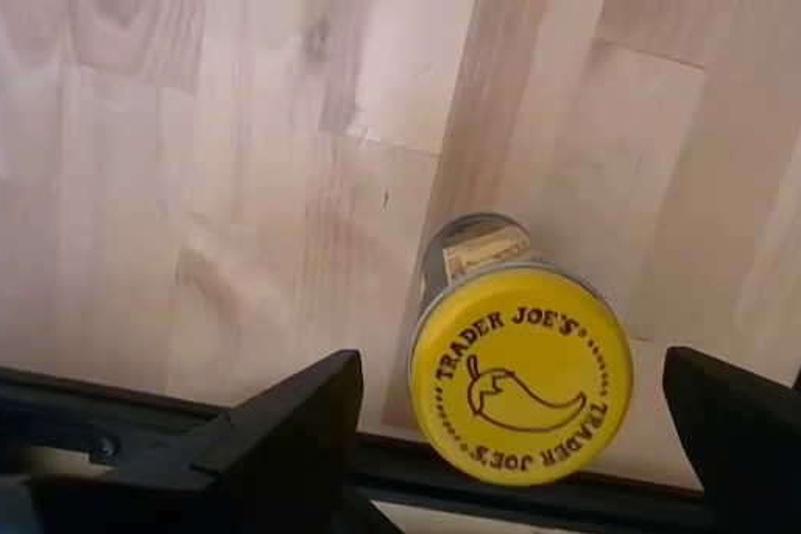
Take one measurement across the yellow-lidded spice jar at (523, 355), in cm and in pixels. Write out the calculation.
Actual span ~ 5.2 cm
Edges: (505, 485), (537, 255)
Apparent span = sqrt((537 - 505)**2 + (485 - 255)**2) = 232 px
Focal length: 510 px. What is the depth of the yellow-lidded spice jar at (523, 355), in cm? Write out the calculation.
Distance from the camera = focal length * actual span / apparent span = 510 * 5.2 / 232 = 11.4 cm
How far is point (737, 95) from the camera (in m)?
0.198
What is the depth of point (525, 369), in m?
0.107
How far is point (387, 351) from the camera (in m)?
0.219
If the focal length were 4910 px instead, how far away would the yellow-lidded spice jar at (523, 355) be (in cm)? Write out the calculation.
Distance from the camera = focal length * actual span / apparent span = 4910 * 5.2 / 232 = 110.1 cm
